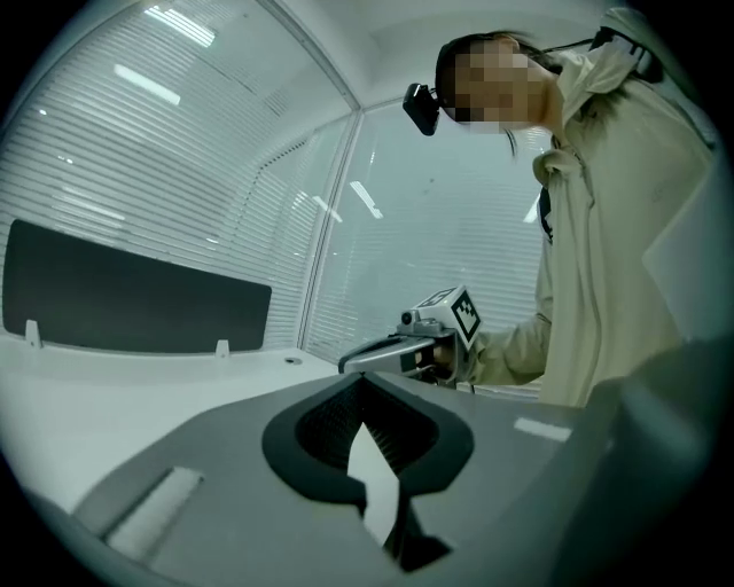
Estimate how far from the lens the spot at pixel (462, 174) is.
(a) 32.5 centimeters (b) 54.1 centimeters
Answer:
(b)
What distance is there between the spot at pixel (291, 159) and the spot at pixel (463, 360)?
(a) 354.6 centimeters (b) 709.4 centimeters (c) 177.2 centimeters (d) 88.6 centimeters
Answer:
(d)
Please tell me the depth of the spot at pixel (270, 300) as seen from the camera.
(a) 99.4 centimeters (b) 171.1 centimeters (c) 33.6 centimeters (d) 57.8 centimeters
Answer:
(d)
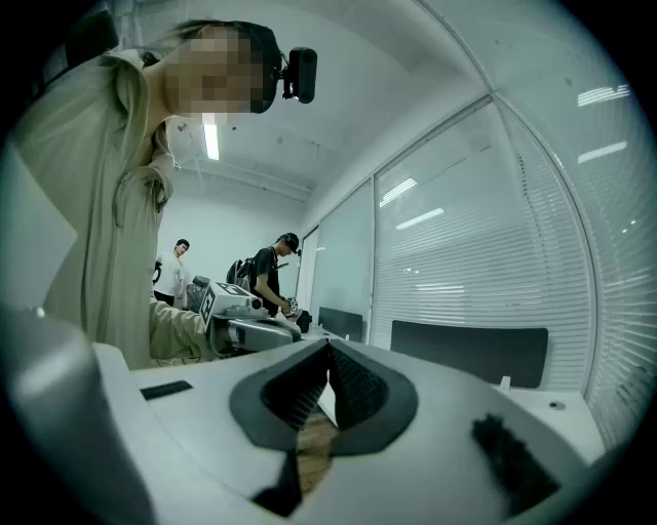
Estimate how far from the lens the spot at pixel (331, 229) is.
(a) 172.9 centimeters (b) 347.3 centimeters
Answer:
(a)
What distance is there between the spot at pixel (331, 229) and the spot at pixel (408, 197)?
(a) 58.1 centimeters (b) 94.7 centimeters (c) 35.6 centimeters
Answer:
(b)
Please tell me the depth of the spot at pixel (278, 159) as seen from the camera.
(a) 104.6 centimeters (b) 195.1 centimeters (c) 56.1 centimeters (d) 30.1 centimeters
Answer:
(b)
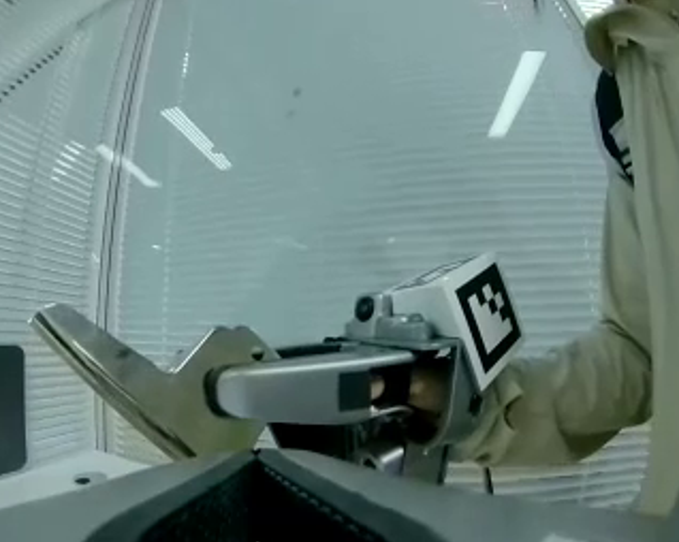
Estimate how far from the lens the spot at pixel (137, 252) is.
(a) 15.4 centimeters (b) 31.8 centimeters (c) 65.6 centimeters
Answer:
(c)
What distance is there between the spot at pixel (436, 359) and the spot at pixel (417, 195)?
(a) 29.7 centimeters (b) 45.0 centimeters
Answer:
(b)
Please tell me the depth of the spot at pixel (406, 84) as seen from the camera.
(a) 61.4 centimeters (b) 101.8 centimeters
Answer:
(a)
